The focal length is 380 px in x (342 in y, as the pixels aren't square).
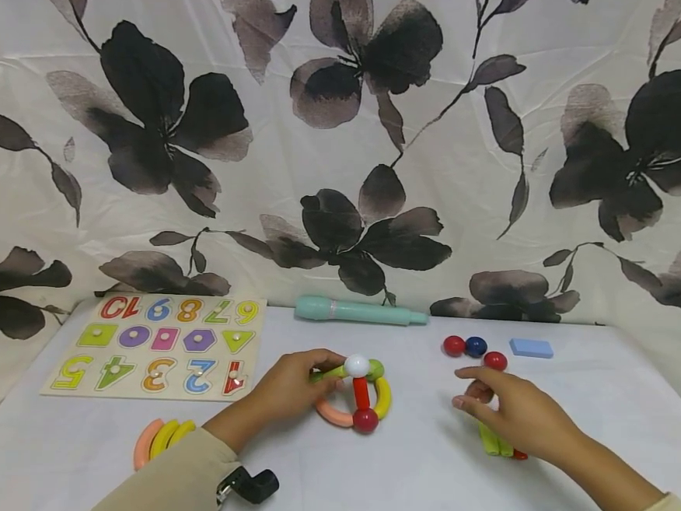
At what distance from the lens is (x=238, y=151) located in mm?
473

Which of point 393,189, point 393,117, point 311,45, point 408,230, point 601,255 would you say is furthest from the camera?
point 601,255

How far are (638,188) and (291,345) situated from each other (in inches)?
21.05

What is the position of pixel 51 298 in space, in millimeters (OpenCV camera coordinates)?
(-483, 80, 604)

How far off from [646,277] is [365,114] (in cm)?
49.9

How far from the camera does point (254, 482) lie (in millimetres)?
405

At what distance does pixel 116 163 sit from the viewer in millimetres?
495

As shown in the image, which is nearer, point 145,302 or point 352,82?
point 352,82

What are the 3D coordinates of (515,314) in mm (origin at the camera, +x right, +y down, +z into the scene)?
(321, 122, 718)

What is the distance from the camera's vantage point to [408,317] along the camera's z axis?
2.203 ft

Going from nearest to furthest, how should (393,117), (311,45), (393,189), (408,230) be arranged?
1. (311,45)
2. (393,117)
3. (393,189)
4. (408,230)

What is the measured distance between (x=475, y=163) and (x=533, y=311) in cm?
39.5

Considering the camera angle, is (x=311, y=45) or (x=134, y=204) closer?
(x=311, y=45)

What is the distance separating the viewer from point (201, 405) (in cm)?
52.8

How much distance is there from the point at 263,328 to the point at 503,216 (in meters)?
0.42

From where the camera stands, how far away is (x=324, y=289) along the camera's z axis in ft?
2.16

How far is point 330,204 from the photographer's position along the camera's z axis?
1.737 ft

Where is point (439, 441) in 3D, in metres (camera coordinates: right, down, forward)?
(0.133, 0.279, 0.519)

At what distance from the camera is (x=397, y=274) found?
0.64 metres

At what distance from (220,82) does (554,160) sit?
41.8 centimetres

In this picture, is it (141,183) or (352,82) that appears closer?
(352,82)

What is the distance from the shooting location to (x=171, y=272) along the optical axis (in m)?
0.65

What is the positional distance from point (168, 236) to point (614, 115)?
2.054ft
